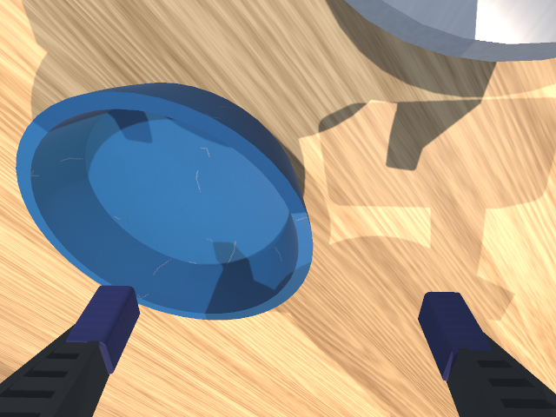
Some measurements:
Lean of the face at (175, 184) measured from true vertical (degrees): 90
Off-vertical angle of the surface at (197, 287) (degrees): 17
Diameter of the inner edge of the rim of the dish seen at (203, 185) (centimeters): 8.4
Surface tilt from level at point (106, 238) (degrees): 73
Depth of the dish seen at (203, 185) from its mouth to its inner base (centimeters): 1.9
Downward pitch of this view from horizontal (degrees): 48
